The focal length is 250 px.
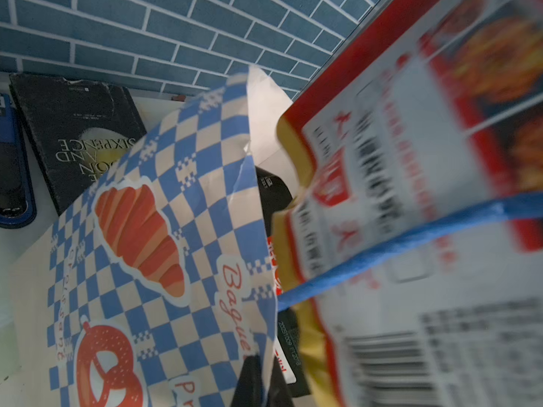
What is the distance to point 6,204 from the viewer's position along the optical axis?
248 mm

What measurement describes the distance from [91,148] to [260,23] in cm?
36.6

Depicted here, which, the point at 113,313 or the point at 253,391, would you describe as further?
the point at 113,313

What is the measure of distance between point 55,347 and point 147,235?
0.133 meters

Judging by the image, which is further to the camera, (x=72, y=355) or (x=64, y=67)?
(x=64, y=67)

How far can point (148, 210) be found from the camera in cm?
11.9

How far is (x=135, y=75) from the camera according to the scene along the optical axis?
456mm

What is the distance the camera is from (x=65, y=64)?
386 mm

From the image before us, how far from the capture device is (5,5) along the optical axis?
0.300 m

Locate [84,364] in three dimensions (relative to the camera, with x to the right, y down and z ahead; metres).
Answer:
(-0.112, 0.090, 0.139)

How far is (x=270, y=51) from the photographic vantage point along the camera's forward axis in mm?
561

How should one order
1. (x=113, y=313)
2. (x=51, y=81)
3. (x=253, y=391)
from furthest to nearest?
(x=51, y=81) > (x=113, y=313) > (x=253, y=391)

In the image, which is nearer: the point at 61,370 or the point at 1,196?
the point at 61,370

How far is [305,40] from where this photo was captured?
1.905 ft

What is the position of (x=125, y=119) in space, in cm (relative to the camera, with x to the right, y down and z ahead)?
(-23.4, -12.3, 39.4)

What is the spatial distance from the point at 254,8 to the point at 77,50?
0.292 metres

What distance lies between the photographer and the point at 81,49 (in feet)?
1.247

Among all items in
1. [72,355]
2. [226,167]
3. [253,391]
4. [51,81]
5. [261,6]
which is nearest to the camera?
[253,391]

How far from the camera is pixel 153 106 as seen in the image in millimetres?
467

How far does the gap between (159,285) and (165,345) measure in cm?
2.5

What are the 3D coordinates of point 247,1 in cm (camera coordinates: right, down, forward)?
(-4.3, -31.9, 44.1)

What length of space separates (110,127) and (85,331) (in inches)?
12.65
